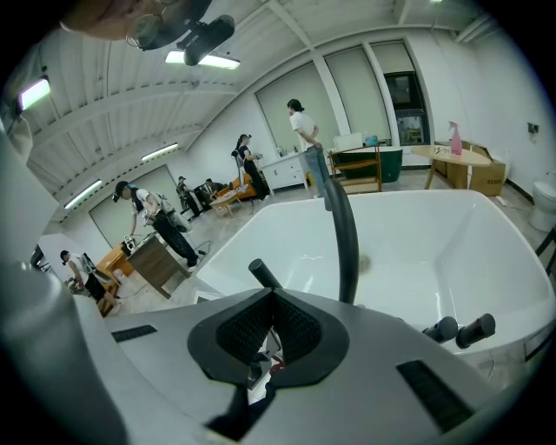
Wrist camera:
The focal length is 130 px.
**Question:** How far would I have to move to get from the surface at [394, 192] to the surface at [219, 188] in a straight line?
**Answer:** 15.2 ft

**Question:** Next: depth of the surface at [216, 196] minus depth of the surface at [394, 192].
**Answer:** 11.5 ft

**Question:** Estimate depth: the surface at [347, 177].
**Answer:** 6.6 ft

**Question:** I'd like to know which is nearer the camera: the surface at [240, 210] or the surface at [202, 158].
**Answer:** the surface at [240, 210]

